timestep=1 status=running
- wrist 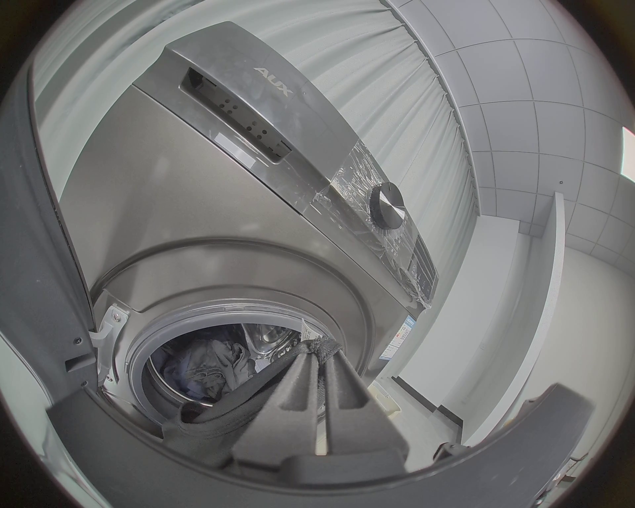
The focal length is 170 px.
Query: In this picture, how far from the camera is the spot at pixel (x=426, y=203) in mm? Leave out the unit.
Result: 1190
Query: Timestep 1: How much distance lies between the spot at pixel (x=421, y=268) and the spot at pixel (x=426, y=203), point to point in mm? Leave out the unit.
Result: 1205
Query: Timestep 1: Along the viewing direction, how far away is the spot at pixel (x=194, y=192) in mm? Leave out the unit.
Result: 114
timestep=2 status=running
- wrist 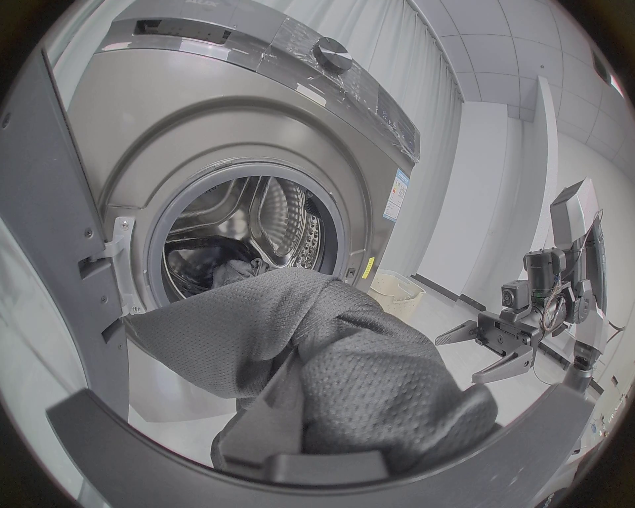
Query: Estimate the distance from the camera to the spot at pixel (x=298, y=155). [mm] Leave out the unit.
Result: 208
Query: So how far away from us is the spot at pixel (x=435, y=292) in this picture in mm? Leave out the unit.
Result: 1970
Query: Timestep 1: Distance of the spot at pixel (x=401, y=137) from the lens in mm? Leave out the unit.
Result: 918
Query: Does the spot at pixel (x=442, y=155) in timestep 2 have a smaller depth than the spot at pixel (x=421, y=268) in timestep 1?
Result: no
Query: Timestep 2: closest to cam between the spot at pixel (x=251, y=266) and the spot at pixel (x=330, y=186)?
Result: spot at pixel (x=330, y=186)
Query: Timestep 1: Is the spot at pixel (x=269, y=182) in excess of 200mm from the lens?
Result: no
